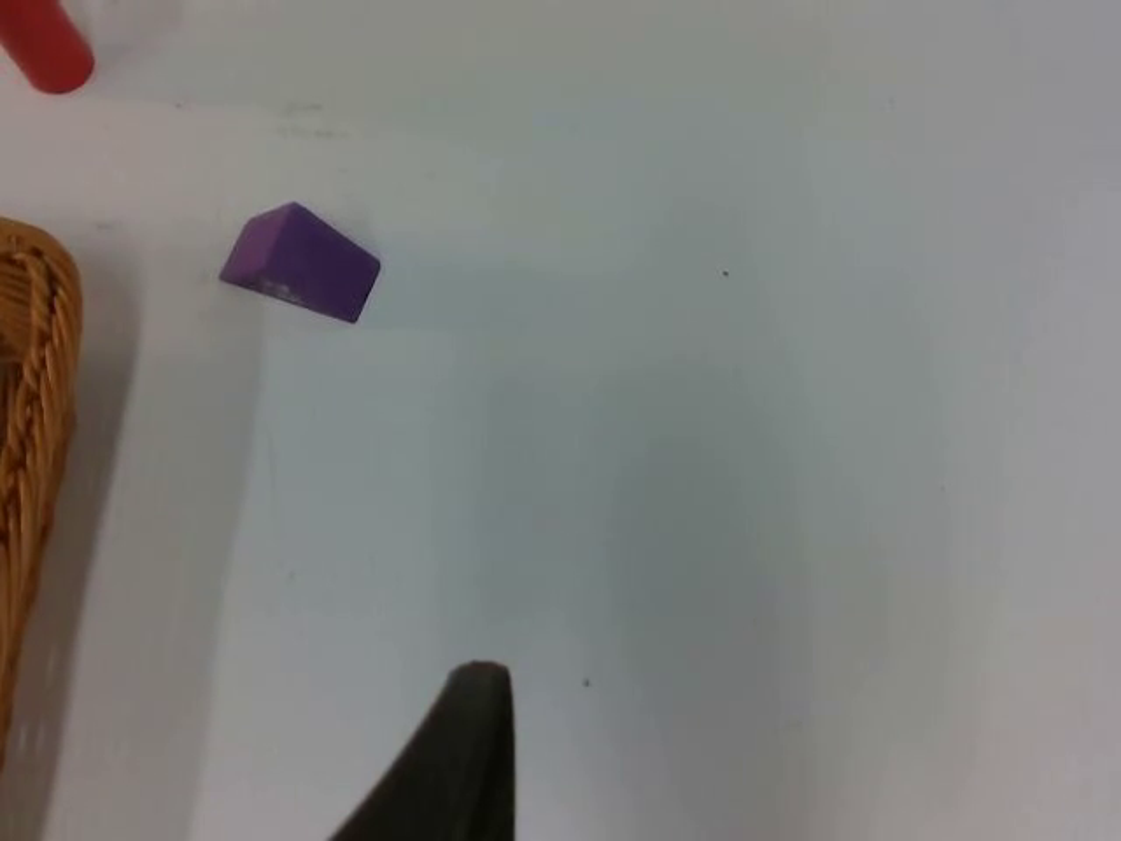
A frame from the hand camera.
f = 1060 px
> Quick one: is the purple block under 0.02 m wide?
A. Yes B. No
B
> Guess the length of the purple block.
A. 0.026 m B. 0.058 m C. 0.126 m
B
> Say how far the cylinder at column 37, row 44 is from the purple block at column 303, row 263.
A. 0.708 m B. 0.150 m C. 0.326 m
B
> Find the depth of the purple block.
A. 0.401 m B. 0.820 m
A
